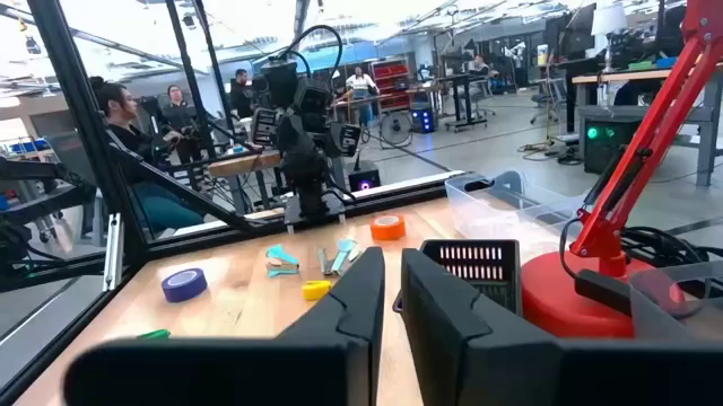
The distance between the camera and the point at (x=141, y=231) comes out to 71.8 cm.
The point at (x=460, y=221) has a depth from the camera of 62.2 cm.
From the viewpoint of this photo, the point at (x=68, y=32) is 61.3 cm away.
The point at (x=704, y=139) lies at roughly 278.7 cm from the camera.
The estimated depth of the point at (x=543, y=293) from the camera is 36.7 cm.
